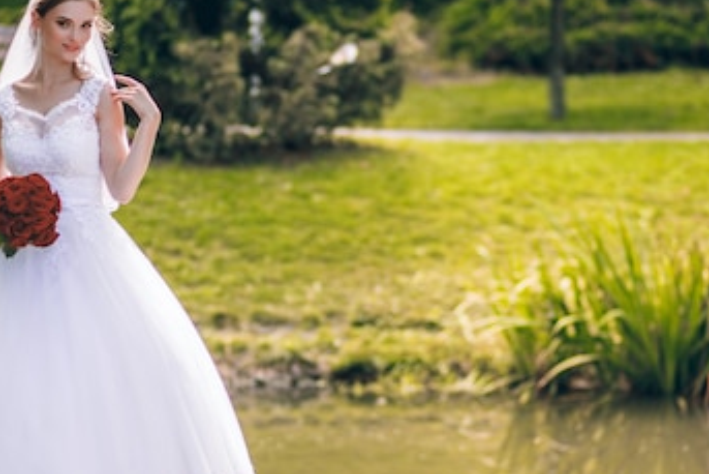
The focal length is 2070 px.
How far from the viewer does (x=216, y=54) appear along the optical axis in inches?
668

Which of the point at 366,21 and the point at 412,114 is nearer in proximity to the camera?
the point at 366,21

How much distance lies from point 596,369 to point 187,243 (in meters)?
3.81

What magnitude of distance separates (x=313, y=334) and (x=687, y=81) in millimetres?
10638

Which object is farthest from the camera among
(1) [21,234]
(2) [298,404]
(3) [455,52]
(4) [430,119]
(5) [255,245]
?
(3) [455,52]

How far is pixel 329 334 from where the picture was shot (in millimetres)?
14124

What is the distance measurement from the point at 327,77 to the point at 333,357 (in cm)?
419

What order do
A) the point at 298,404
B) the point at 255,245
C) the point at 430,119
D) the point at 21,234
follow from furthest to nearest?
1. the point at 430,119
2. the point at 255,245
3. the point at 298,404
4. the point at 21,234

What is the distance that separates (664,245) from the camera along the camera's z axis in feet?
48.0

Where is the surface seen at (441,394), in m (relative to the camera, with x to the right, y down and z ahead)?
(0.56, 1.01, 13.37)

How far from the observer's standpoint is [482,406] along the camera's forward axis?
13.1 m

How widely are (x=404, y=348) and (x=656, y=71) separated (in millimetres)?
11674

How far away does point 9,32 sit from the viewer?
1847 centimetres

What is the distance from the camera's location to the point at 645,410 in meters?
12.6

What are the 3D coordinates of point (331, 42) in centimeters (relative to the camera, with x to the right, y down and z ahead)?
(-19, -166, 1767)

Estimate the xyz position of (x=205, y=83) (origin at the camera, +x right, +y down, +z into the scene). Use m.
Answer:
(-1.22, -1.25, 17.00)

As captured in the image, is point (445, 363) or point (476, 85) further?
point (476, 85)

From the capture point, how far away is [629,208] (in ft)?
52.7

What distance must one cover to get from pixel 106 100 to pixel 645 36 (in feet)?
60.5

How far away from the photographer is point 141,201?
1617 cm

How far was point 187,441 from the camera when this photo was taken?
6.60 metres

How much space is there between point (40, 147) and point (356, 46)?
1068cm

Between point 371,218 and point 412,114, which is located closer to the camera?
point 371,218
